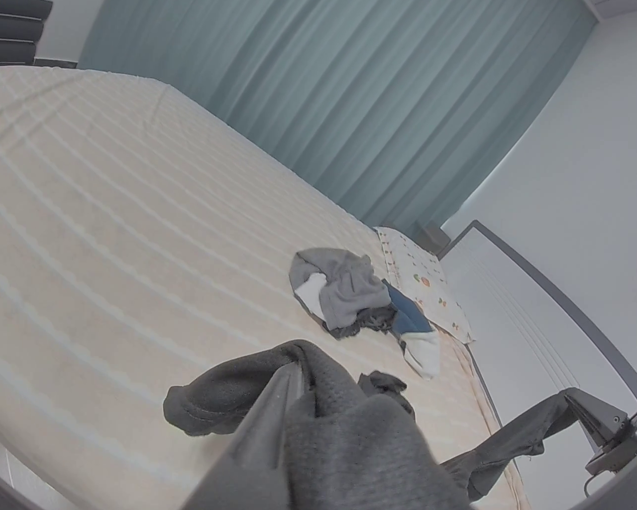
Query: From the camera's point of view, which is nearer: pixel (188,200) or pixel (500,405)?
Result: Pixel (188,200).
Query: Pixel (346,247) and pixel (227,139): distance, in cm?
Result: 74.6 cm.
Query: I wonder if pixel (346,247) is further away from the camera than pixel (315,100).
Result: No.
